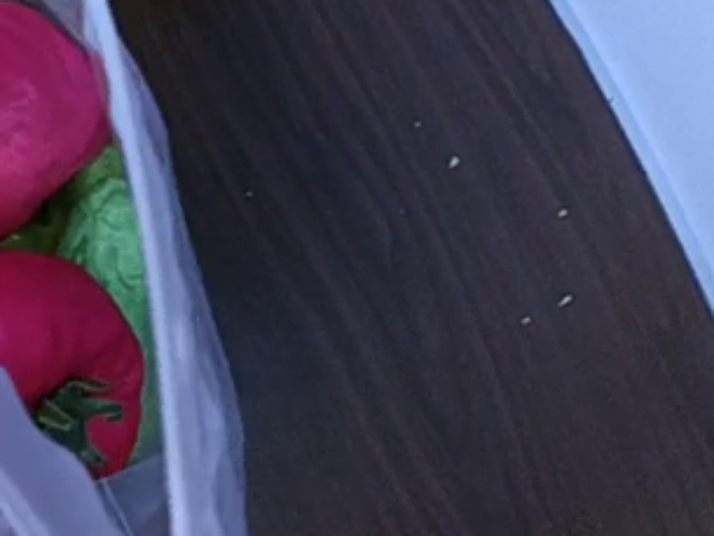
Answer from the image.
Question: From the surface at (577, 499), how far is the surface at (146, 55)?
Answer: About 366 mm

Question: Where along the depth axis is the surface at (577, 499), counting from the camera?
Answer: About 465 mm

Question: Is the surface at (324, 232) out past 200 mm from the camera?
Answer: Yes

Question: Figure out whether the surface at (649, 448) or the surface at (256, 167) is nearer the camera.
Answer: The surface at (256, 167)

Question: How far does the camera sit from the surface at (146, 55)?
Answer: About 420 mm

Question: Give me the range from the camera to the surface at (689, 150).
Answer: About 559 mm

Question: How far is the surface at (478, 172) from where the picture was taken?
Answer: About 495 mm

